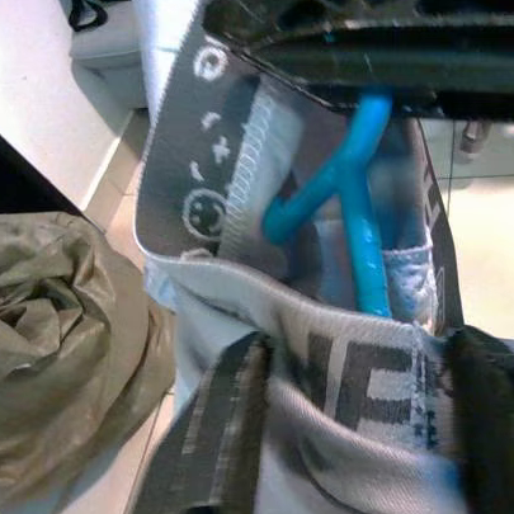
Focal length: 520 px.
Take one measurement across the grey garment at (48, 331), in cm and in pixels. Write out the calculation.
Physical size: about 48.9 cm
Edge pixels: (48, 213), (48, 481)
Apparent size = 481 - 213 = 268 px
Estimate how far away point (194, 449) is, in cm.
7.5
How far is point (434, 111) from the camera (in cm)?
10.1
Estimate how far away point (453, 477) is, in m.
0.087
